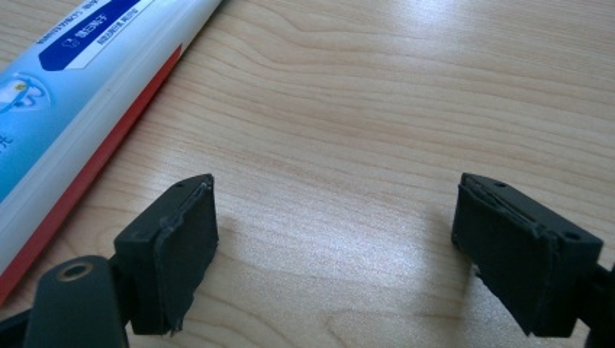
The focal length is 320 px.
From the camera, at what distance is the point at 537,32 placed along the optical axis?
0.153m

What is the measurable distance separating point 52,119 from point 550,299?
0.440ft

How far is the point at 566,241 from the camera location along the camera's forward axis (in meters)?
0.057

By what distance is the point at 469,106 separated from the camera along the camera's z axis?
131 millimetres

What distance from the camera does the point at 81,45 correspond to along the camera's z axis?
0.351 ft

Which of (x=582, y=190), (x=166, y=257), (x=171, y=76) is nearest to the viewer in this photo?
(x=166, y=257)

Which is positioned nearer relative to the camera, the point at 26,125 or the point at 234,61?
the point at 26,125

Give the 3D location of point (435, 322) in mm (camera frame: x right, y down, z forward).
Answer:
(38, 44, 92)

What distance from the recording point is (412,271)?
0.099 m

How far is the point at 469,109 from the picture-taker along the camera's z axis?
0.428 feet

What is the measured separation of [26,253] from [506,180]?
15.7 centimetres

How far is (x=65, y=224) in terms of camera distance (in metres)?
0.108

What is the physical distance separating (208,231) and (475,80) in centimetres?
12.7

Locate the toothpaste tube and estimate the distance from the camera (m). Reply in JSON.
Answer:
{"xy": [74, 87], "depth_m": 0.100}

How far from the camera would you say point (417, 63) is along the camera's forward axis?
14.4 centimetres

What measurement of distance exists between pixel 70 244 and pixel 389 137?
0.393 feet

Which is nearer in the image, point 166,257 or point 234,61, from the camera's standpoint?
point 166,257

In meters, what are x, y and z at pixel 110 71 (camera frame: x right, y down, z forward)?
(-0.068, -0.035, 0.109)
